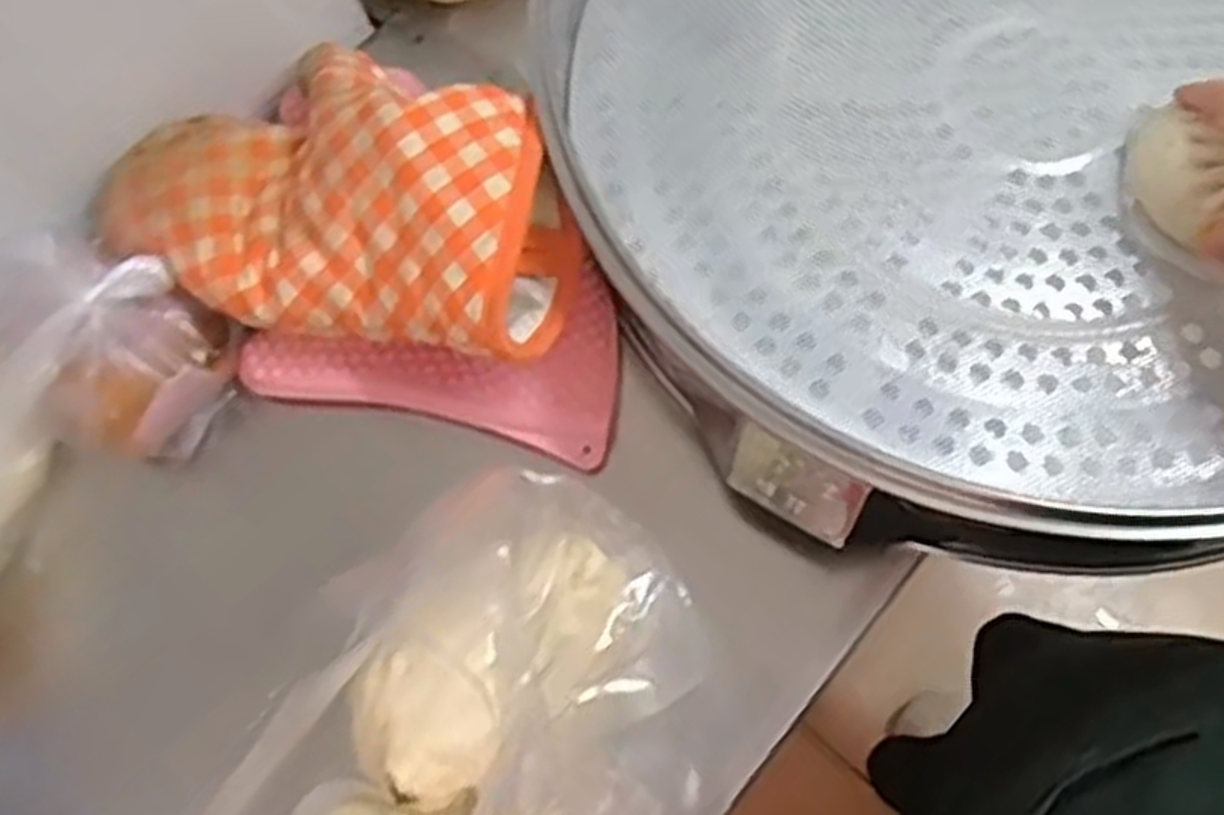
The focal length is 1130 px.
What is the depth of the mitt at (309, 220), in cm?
51.9
